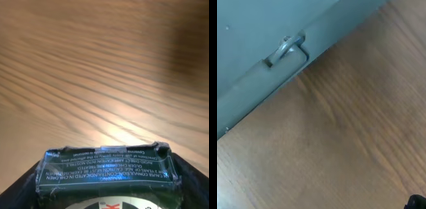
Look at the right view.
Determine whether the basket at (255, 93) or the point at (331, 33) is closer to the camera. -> basket at (255, 93)
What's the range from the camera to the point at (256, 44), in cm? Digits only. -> 39.9
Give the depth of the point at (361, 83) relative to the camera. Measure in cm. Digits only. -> 45.6
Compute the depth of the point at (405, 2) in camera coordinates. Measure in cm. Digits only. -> 50.9
